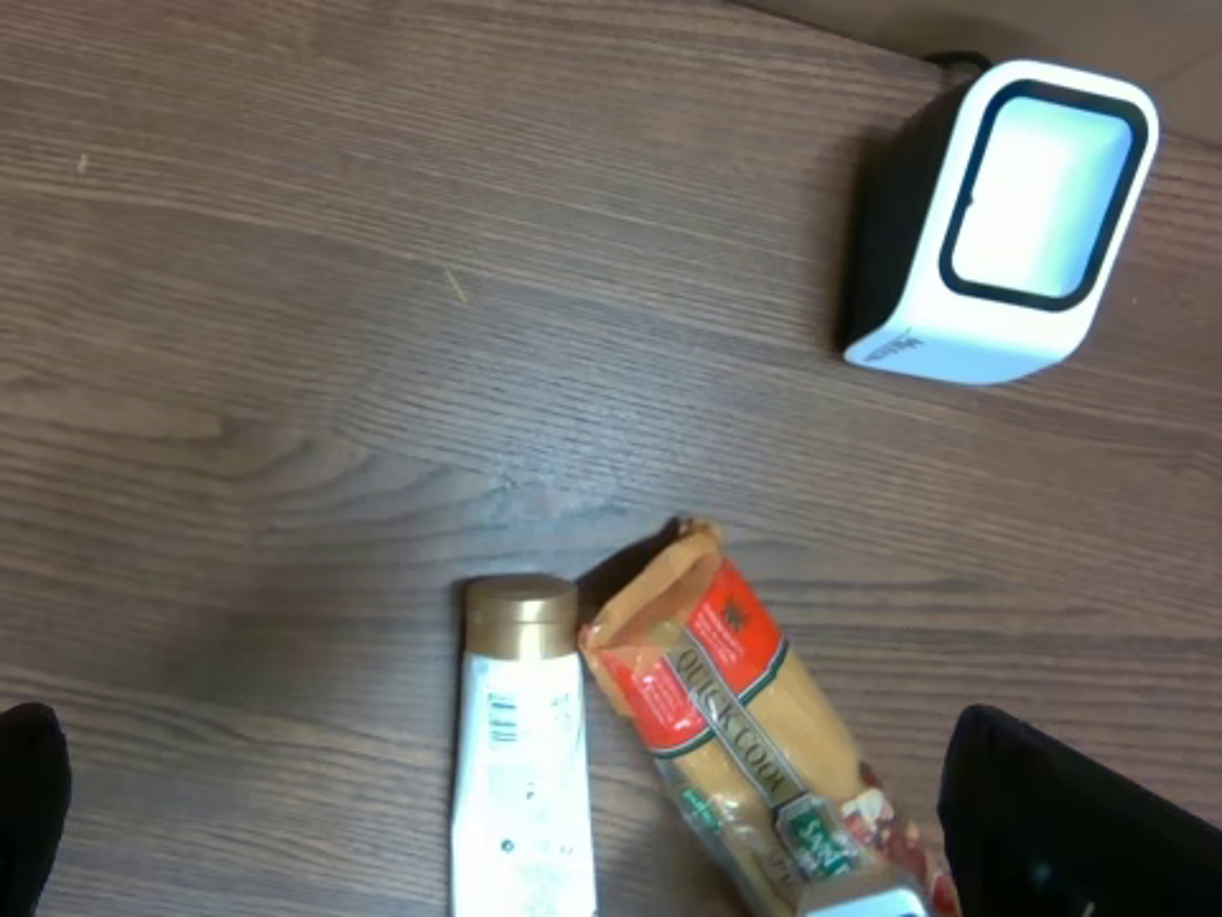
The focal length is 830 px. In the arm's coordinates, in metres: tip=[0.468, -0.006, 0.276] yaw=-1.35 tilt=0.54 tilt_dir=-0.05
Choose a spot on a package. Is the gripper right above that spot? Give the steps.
Package: pixel (701, 673)
Spot straight below the gripper: (392, 574)
Gap right in the picture ≈ 0.130 m
Gap up in the picture ≈ -0.039 m
Picture right, in the arm's axes = (cos(yaw), sin(yaw)) = (cos(-1.35), sin(-1.35)) = (0.219, -0.976)
Picture up, in the arm's axes = (-sin(yaw), cos(yaw)) = (0.976, 0.219)
Move = gap right × picture right + gap up × picture up = 0.130 × (0.219, -0.976) + (-0.039) × (0.976, 0.219) = (-0.010, -0.135) m
Goal = tip + move = (0.468, -0.006) + (-0.010, -0.135) = (0.458, -0.141) m
Distance to move = √((-0.010)² + (-0.135)²) = 0.135 m
Lined up (within 0.02 m)? 0.135 ≥ 0.02, so no
